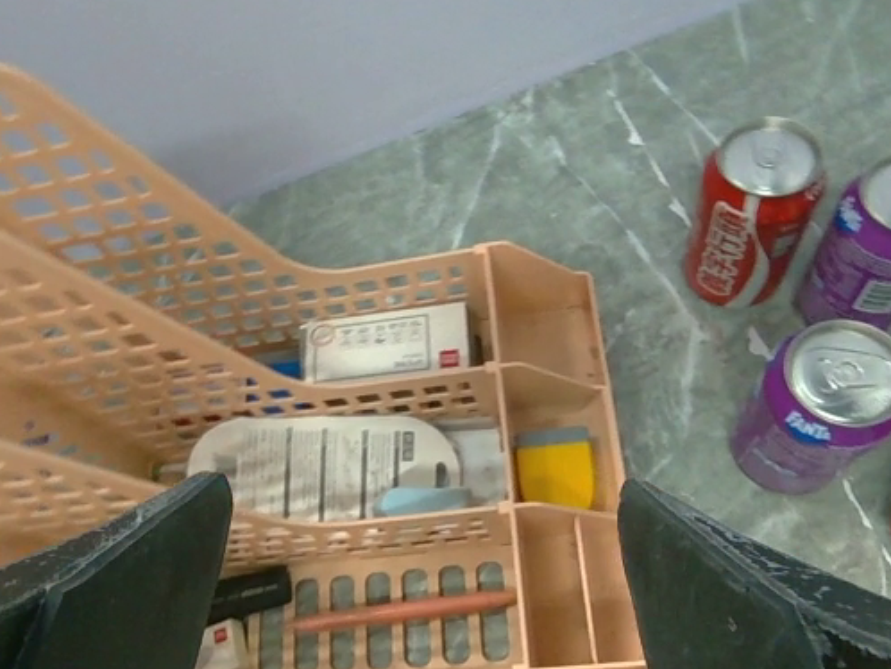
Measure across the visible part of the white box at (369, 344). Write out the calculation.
Actual size ~ 11.5 cm
Opposite edges: (300, 353), (469, 333)
Size in pixels = sqrt((469 - 300)**2 + (353 - 333)**2) = 170 px
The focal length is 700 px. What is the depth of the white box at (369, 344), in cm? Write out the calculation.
Distance = focal length * actual size / size in pixels = 700 * 11.5 / 170 = 47.4 cm
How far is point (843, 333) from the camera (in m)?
0.334
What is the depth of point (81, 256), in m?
0.407
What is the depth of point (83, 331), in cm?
33.5
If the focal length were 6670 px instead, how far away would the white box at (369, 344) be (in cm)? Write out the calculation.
Distance = focal length * actual size / size in pixels = 6670 * 11.5 / 170 = 451.2 cm
